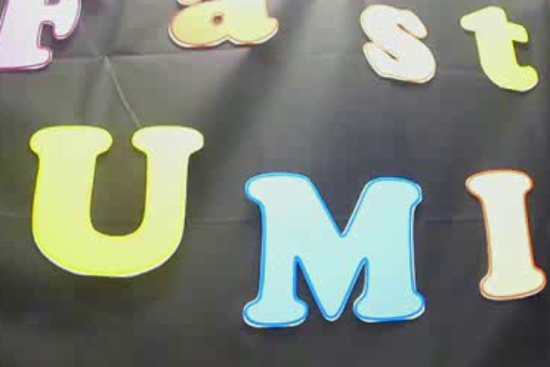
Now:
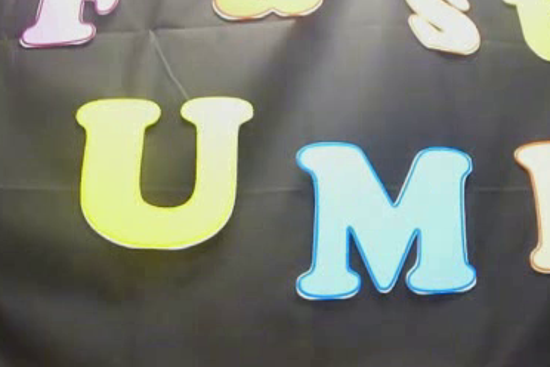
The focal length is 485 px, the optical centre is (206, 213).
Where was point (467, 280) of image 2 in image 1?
[416, 307]
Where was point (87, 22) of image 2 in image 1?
[45, 47]
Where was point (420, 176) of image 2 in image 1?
[369, 206]
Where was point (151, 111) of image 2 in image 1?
[103, 139]
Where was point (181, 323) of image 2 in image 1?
[129, 348]
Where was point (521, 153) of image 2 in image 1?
[472, 181]
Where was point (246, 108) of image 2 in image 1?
[196, 137]
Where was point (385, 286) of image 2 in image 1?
[332, 314]
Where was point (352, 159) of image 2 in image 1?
[301, 188]
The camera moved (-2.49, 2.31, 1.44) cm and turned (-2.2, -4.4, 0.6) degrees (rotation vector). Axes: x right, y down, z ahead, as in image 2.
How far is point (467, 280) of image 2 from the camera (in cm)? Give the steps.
Match in image 1: (416, 307)
Lens distortion: too large to triangulate
Depth by eye ≈ 76.2 cm
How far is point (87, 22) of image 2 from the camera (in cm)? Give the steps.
Match in image 1: (45, 47)
Lens distortion: too large to triangulate
Depth by eye ≈ 95.0 cm
